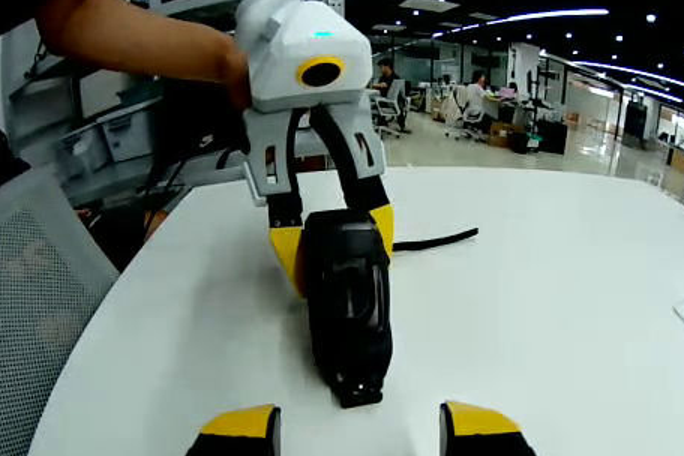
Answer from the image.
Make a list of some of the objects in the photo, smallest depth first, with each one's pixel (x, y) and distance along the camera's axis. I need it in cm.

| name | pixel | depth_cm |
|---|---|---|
| metal shelf | [119, 177] | 88.7 |
| clear plastic bin | [129, 132] | 100.1 |
| cardboard box | [500, 131] | 414.2 |
| white office chair | [467, 123] | 447.8 |

